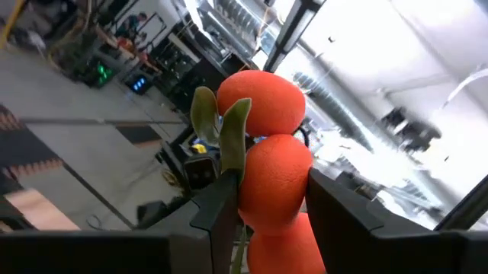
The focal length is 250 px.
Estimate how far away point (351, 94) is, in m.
3.951
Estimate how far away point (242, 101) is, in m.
0.092
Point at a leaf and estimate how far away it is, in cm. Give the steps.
Pixel: (203, 113)
Endpoints: (204, 87), (204, 141)
Apparent span = 141 - 87 = 54 px
Real span ≈ 2.5 cm
Distance = focal length × real span / apparent span = 250 × 2.5 / 54 = 11.6 cm
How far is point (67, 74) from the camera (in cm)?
369.8
